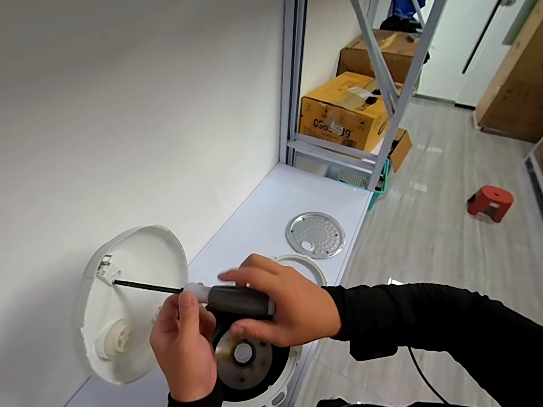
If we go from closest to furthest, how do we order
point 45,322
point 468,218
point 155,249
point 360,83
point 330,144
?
point 155,249, point 45,322, point 330,144, point 360,83, point 468,218

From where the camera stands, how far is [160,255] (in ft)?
1.449

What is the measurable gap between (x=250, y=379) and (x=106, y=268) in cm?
34.4

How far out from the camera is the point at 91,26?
2.125ft

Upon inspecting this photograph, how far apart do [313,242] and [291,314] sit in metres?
0.536

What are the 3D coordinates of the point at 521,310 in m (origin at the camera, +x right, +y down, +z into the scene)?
(1.717, 0.731, 1.771)

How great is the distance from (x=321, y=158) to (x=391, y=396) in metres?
1.260

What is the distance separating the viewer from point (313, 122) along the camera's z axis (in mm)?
1168

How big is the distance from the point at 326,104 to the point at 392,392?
1455mm

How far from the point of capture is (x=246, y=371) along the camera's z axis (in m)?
0.498

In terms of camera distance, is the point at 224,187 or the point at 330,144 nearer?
the point at 224,187

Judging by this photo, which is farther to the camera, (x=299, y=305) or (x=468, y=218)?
(x=468, y=218)

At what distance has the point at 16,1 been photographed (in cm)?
56.8

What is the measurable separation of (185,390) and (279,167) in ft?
3.038

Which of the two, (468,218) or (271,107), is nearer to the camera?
(271,107)

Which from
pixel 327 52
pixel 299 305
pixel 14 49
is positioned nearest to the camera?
pixel 299 305

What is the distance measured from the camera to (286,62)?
862 mm

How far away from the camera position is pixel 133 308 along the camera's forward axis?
36.6 cm

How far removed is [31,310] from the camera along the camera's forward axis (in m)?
0.512

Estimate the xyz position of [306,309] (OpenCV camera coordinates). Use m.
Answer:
(0.040, 0.122, 0.298)

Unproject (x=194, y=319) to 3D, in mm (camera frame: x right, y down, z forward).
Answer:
(-89, 133, 298)

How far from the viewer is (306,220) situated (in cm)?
87.8

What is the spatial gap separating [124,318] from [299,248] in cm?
52.9
